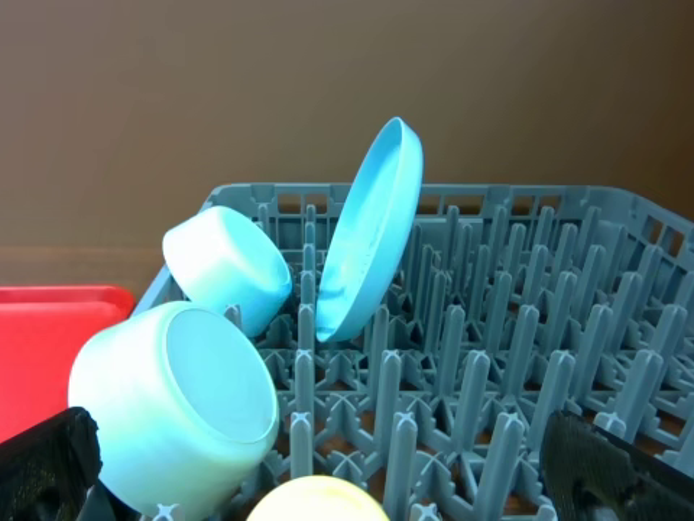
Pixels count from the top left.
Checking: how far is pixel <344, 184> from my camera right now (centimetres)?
56.7 cm.
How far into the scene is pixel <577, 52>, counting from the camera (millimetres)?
550 mm.
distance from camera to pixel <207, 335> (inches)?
10.2 in.
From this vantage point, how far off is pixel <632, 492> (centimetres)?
7.2 cm.
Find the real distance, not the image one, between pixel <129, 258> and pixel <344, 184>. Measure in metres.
0.295 m.
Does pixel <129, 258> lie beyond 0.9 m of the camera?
No.
